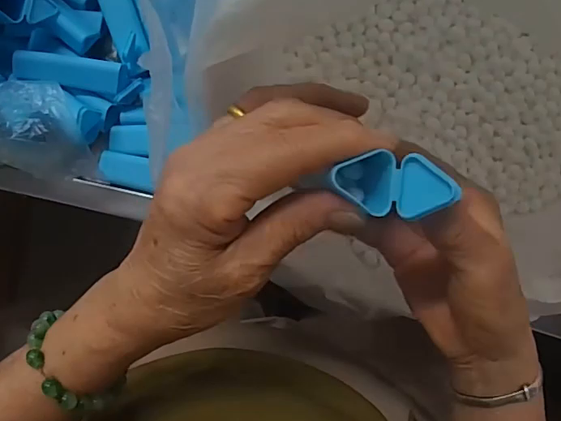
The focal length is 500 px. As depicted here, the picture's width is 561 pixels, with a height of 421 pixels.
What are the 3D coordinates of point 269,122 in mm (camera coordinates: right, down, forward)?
(-4, -34, 192)

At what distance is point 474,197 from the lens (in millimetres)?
221

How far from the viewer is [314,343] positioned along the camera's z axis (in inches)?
15.63

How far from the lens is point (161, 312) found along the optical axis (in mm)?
198

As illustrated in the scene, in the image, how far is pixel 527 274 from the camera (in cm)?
32.2

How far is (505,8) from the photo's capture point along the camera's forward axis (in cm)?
31.9

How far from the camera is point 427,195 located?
0.582 feet

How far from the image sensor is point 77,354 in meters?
0.212

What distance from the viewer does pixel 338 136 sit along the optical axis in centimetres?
18.6

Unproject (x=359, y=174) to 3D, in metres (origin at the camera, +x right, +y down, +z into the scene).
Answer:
(0.035, -0.016, 0.220)

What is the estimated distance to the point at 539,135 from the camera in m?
0.332
